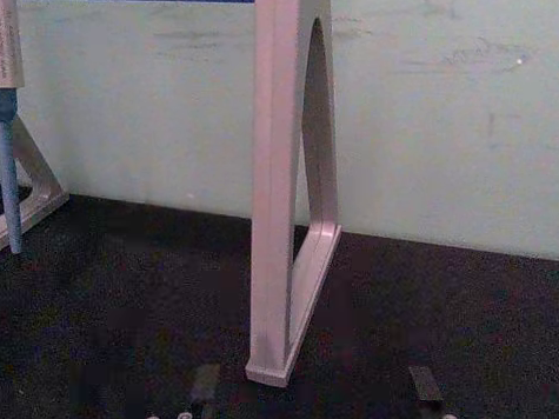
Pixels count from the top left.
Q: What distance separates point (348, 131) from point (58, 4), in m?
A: Measured point to point, point (348, 131) and point (58, 4) are 0.264 metres apart.
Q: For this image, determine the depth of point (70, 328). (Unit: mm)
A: The range from the camera to point (70, 328) is 325 millimetres.
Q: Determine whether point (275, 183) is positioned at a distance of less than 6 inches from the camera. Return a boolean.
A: false
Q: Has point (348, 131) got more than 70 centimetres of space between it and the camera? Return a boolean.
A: false
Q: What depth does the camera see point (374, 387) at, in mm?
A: Measured from the camera, point (374, 387) is 273 millimetres away.
